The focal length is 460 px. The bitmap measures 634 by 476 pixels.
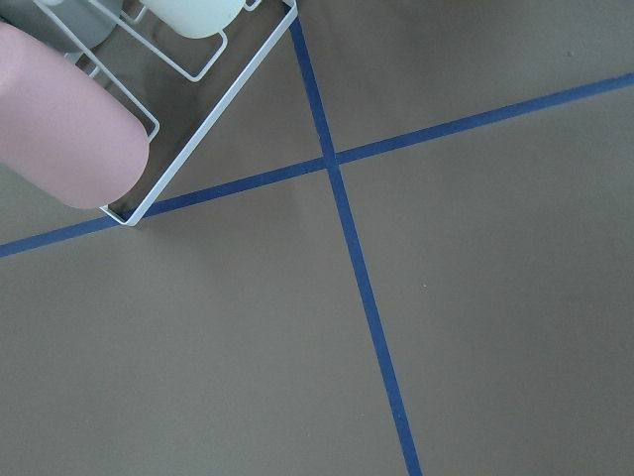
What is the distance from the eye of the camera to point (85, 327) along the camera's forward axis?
1.223 ft

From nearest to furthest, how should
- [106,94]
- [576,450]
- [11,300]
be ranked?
[106,94]
[576,450]
[11,300]

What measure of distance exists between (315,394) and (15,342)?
9.79 inches

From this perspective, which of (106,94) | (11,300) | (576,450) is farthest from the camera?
(11,300)

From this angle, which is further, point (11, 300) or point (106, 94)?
point (11, 300)

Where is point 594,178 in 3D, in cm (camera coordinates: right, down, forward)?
(21.6, -4.9, 35.8)

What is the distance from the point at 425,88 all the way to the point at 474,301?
0.569ft

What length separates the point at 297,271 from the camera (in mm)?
366

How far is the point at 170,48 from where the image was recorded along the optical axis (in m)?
0.384

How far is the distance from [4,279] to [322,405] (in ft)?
0.920

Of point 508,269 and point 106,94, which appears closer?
point 106,94

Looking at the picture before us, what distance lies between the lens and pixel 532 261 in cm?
35.6

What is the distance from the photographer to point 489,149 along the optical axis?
0.364 m

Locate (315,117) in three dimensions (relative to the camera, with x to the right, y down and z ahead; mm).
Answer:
(-2, -100, 374)

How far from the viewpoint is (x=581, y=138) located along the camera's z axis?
1.183 feet

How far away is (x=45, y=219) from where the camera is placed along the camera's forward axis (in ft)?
1.251

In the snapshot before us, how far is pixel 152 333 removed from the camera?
0.369 meters

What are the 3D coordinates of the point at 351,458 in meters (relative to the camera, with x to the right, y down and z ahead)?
(0.026, 0.167, 0.354)

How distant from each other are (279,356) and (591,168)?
0.934ft

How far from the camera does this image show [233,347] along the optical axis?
14.37 inches

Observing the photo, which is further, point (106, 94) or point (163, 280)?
point (163, 280)

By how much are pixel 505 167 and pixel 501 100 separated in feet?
0.176

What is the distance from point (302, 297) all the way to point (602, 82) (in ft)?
0.956
